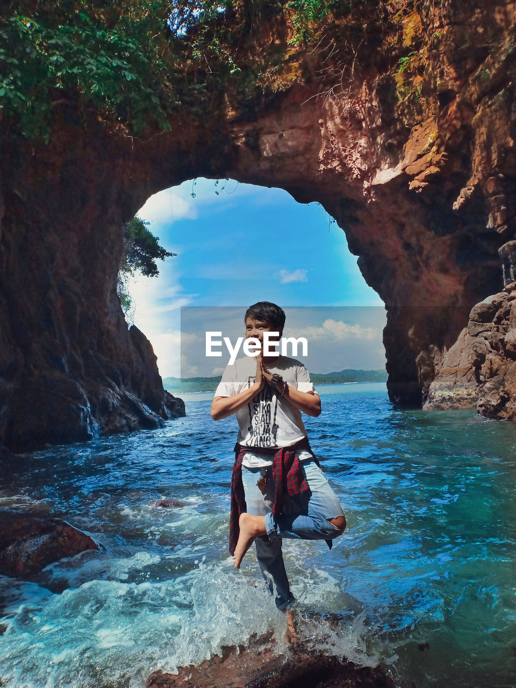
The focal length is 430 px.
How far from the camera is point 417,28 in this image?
36.5 feet

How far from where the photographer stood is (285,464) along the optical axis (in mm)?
2232

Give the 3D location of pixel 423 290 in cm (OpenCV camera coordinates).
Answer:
(602, -195, 1577)

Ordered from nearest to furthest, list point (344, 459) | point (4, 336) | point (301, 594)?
point (301, 594) → point (344, 459) → point (4, 336)

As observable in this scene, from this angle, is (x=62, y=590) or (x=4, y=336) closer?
(x=62, y=590)

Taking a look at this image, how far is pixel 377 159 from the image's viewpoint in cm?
1282

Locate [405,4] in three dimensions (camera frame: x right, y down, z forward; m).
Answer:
(3.86, -8.90, 11.34)

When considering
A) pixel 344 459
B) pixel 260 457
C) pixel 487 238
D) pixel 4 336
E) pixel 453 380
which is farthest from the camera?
pixel 453 380

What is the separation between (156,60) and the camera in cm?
1068

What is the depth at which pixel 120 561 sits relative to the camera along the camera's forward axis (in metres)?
3.54

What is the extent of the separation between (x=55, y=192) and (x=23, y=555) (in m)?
11.3

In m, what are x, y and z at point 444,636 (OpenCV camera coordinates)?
(0.98, 1.53, 2.27)

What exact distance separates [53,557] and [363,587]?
244cm

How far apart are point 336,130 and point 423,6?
3463 mm

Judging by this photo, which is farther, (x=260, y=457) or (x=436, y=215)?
(x=436, y=215)

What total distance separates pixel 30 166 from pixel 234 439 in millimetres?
8857

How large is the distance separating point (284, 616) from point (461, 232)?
1274 cm

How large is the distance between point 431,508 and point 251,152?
1187cm

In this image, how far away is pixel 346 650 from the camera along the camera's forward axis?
220 cm

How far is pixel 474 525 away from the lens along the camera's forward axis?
3855 millimetres

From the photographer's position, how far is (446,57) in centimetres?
1046

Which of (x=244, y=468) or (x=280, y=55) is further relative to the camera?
(x=280, y=55)

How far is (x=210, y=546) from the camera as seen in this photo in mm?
3844
